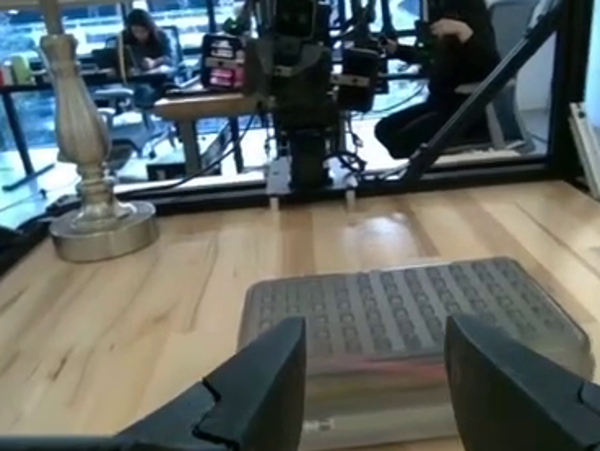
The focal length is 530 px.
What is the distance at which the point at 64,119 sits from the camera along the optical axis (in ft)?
2.02

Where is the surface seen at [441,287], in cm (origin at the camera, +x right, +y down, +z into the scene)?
(9.8, 4.3, 35.7)

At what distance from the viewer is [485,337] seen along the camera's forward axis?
0.294 ft

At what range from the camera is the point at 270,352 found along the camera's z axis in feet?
0.28

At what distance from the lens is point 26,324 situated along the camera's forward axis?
500mm

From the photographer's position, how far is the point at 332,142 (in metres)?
0.75

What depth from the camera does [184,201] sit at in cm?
75.9

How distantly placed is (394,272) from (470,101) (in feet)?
1.49

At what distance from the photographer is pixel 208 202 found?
76.0 cm

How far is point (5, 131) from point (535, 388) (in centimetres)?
476.8

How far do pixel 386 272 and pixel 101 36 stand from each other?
358.9 cm

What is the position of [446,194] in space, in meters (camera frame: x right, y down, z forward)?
(0.205, -0.043, 0.727)

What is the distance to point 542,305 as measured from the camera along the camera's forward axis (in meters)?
0.32

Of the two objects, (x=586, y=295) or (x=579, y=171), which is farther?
(x=579, y=171)

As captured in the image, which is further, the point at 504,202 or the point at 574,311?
the point at 504,202

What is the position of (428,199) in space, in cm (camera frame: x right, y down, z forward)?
(17.8, -3.5, 71.9)

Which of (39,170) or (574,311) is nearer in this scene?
(574,311)

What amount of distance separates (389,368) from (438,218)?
15.13 inches

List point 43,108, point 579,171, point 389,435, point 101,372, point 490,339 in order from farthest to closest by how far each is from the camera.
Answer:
1. point 43,108
2. point 579,171
3. point 101,372
4. point 389,435
5. point 490,339

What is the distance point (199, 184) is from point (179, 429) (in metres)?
0.79

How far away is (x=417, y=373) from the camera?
29.2 centimetres

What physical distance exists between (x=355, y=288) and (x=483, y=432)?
28.7 cm

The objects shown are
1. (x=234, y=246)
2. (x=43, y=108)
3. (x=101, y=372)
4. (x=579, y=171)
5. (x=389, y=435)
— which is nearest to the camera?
(x=389, y=435)
